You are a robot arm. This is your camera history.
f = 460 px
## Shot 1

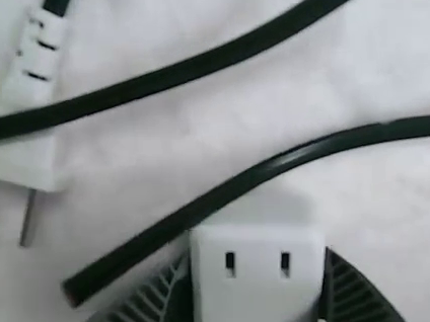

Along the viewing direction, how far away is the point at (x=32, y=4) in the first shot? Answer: About 0.109 m.
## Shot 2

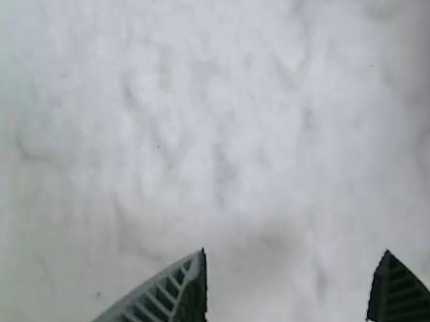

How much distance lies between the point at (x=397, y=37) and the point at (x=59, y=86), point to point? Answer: About 0.134 m.
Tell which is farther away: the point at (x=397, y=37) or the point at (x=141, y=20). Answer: The point at (x=141, y=20).
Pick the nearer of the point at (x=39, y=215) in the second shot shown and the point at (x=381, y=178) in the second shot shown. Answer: The point at (x=381, y=178) in the second shot shown.
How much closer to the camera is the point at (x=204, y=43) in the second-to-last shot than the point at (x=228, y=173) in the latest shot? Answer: 0.061 m.
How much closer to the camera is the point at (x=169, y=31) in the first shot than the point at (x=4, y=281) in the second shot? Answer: 0.074 m.
